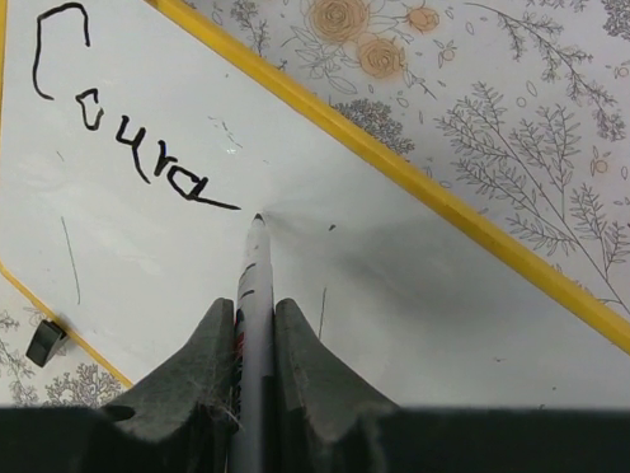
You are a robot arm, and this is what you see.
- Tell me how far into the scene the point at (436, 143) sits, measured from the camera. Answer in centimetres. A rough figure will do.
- It's 36 cm away.
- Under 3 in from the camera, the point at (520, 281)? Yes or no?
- no
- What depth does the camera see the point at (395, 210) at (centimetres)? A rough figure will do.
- Estimated at 18 cm.
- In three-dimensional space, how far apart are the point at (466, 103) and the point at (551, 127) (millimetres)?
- Roughly 54 mm.
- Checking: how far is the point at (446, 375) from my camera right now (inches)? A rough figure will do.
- About 8 in.
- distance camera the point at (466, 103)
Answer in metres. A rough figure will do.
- About 0.36 m from the camera.
